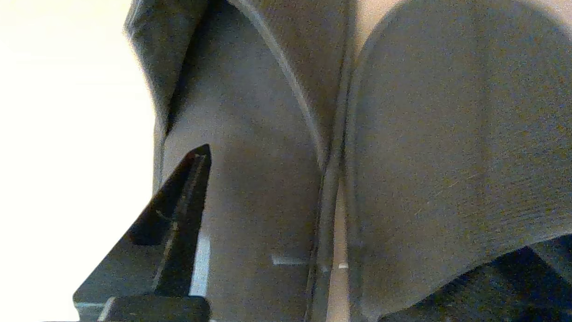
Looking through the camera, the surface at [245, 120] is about 141 mm away.
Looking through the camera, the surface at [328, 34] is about 138 mm away.
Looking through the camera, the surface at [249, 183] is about 135 mm away.
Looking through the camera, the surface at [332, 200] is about 130 mm away.
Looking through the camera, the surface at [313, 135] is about 134 mm away.
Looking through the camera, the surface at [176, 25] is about 138 mm away.
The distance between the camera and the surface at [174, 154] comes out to 140 mm.
